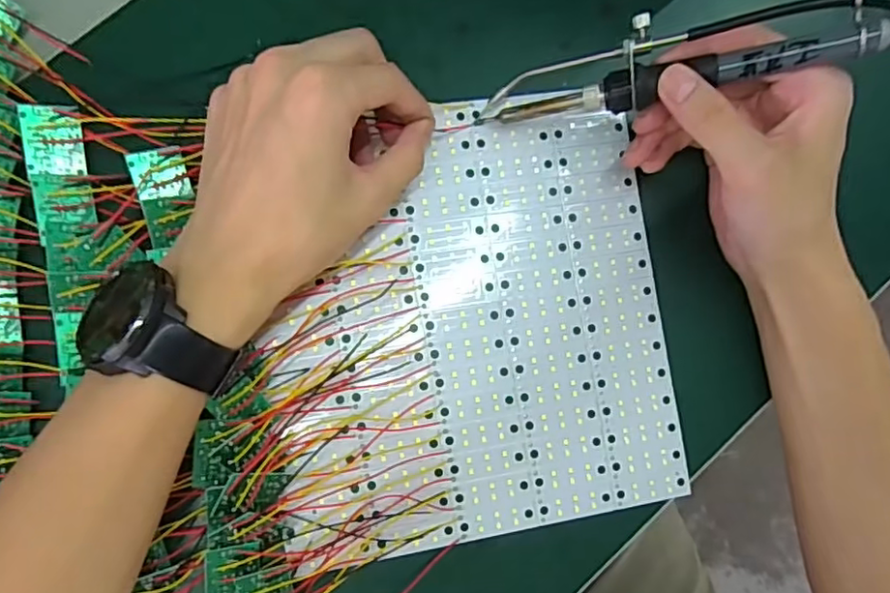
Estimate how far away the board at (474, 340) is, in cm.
33.0
